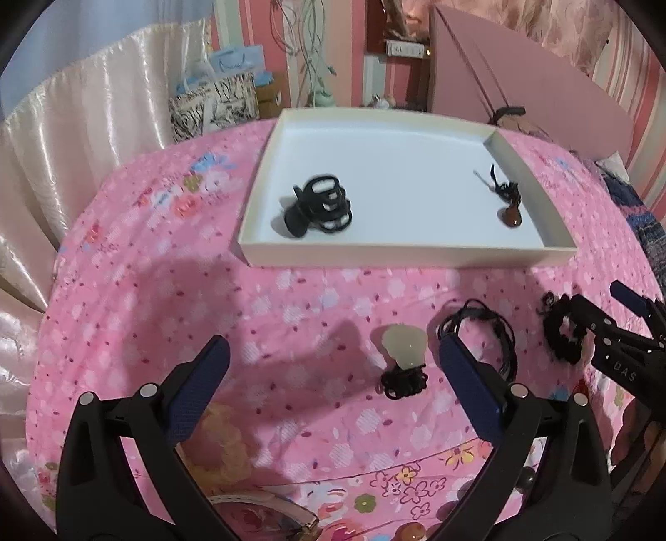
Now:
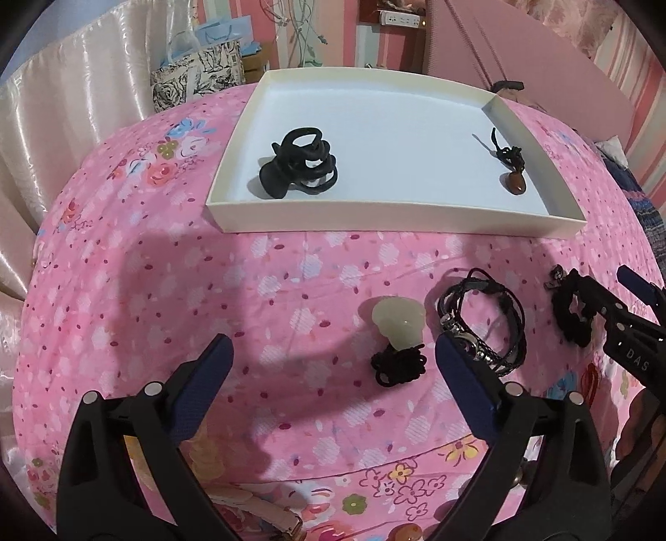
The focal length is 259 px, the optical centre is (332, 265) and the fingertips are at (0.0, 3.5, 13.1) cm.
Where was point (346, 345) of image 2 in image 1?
[359, 365]
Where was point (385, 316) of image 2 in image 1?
[393, 341]
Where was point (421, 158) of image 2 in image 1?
[426, 198]
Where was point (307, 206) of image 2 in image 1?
[326, 247]
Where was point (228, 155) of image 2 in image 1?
[254, 197]
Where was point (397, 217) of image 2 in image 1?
[404, 256]
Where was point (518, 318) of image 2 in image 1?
[509, 341]
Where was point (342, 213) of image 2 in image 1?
[356, 252]
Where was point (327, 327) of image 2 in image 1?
[343, 350]
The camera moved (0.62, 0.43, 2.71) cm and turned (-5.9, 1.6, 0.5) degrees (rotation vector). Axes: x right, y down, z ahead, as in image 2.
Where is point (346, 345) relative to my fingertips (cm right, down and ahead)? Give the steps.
In image 1: (359, 365)
Lens distortion: too large to triangulate
Depth by eye ≈ 14.0 cm
Right of the camera ≈ 0.8 cm
Down from the camera ≈ 4.5 cm
From the fingertips = (right, down, depth) − fingertips = (0.8, 4.5, 14.0) − (0.0, 3.5, 13.1) = (0.8, 1.0, 0.9) cm
Is that point where the fingertips would close? maybe
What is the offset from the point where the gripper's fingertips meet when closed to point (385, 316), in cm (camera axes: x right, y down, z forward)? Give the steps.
In image 1: (393, 341)
Lens distortion: small
Without the rotation = (393, 341) rotated by (5.9, -1.6, -0.5) degrees = (385, 312)
Disparity in y = 312 − 316 = -4 px, too small to triangulate
Depth by eye ≈ 14.1 cm
Right of the camera ≈ 3.0 cm
Down from the camera ≈ 2.9 cm
From the fingertips = (right, down, depth) − fingertips = (3.0, 2.9, 14.1) − (0.0, 3.5, 13.1) = (3.0, -0.6, 1.0) cm
Is that point where the fingertips would close? maybe
